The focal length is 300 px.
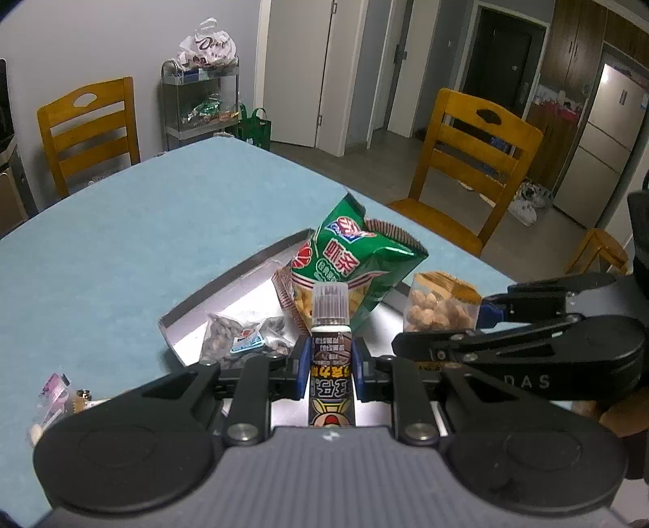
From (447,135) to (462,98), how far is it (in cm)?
17.3

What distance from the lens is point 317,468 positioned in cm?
4.8

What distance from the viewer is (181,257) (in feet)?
1.109

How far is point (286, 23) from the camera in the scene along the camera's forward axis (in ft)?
6.317

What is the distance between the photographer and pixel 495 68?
111.55 inches

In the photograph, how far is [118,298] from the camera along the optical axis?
278mm

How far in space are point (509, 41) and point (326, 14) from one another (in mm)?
2560

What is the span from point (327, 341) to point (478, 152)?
111.3 cm

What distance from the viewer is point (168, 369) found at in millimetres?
232

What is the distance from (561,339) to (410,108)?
3.741 meters

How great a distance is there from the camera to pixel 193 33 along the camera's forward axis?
1.024 m

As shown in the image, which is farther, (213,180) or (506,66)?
(506,66)

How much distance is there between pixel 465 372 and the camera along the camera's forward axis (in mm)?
83

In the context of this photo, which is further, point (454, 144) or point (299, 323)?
point (454, 144)

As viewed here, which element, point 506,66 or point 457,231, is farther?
point 506,66

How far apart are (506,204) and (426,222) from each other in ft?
1.084

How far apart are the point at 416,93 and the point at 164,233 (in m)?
3.547

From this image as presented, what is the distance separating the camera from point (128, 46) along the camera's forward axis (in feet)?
2.718

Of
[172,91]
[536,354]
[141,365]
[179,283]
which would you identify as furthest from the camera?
[172,91]

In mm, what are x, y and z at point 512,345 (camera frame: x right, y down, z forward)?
(88, 37, 120)

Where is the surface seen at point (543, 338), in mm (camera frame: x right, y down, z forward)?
(101, 34, 111)

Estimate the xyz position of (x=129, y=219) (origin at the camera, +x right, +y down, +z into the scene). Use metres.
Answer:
(-0.305, -0.072, 0.382)

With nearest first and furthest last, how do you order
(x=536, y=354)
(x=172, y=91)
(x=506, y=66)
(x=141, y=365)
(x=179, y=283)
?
(x=536, y=354) → (x=141, y=365) → (x=179, y=283) → (x=172, y=91) → (x=506, y=66)
